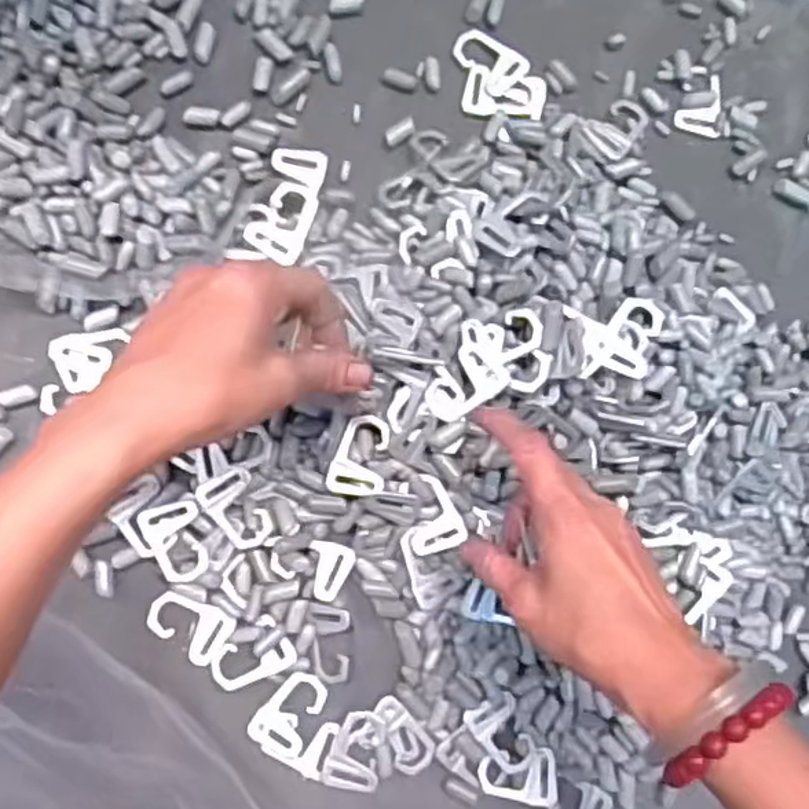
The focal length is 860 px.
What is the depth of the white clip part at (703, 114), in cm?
52.4
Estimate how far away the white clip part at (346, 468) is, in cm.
45.1
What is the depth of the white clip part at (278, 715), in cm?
46.0
